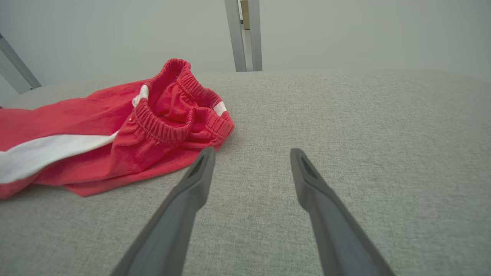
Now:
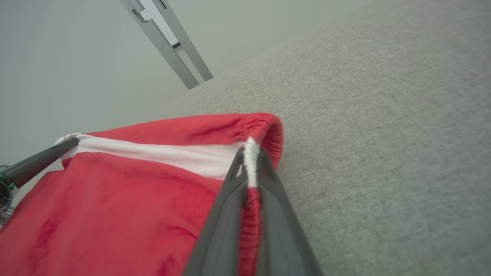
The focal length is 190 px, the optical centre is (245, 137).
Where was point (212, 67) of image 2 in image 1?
[265, 62]
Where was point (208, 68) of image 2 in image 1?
[262, 61]
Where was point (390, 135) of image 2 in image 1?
[427, 162]
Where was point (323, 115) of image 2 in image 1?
[382, 134]
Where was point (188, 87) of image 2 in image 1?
[237, 69]
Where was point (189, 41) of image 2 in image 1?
[258, 29]
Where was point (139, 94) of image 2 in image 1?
[191, 54]
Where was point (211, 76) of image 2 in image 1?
[260, 69]
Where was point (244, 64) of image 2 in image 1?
[314, 72]
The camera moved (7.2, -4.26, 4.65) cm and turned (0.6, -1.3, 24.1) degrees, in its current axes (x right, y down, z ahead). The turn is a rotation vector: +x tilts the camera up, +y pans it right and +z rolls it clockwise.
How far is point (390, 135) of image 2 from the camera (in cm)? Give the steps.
Match in image 1: (427, 162)
Lens distortion: too large to triangulate
Depth ≈ 11.0 cm
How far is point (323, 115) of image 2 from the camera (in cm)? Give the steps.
Match in image 1: (382, 134)
Lens distortion: small
Without the rotation = (382, 134) rotated by (-0.6, 1.3, -24.1) degrees = (375, 79)
Parallax in x = 375 − 323 = 52 px
Pixels from centre = 375 − 245 = 130 px
Depth = (focal length × move right − pixels from centre × move ahead) ÷ parallax = (190 × 7.2 − 130 × 4.65) ÷ 52 = (1368 − 604.5) ÷ 52 = 763.5 ÷ 52 = 14.7 cm
